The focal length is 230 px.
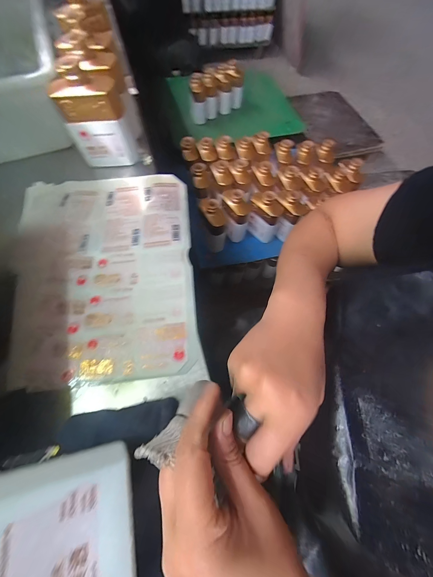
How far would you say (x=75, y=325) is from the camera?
0.361 m

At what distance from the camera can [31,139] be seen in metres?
0.616

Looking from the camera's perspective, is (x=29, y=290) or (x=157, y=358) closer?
(x=157, y=358)

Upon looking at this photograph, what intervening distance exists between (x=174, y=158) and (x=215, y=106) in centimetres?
50.3

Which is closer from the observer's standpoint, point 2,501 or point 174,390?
point 2,501

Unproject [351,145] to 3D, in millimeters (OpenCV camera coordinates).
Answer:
(781, -832, 1356)

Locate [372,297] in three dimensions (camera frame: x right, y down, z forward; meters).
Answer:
(0.134, 0.008, 0.201)

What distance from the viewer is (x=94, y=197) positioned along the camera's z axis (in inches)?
18.62

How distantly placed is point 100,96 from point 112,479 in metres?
0.523

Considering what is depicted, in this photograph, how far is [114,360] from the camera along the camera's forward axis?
1.116ft

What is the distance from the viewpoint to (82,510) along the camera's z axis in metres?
0.154

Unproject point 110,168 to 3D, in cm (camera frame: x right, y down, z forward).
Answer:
(-23.1, -26.3, 51.2)

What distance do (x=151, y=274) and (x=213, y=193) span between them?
0.492 m

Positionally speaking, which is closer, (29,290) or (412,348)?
(412,348)

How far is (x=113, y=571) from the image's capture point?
0.147 metres

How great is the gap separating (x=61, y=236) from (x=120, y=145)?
0.213 m

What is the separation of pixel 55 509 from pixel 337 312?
0.848 feet

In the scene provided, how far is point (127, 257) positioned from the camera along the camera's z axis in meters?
0.411

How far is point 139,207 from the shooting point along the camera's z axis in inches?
18.04

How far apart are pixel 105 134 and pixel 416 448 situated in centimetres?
59.9

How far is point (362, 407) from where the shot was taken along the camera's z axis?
0.596ft

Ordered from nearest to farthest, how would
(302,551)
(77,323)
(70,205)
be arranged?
1. (302,551)
2. (77,323)
3. (70,205)

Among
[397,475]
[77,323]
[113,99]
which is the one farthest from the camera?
[113,99]
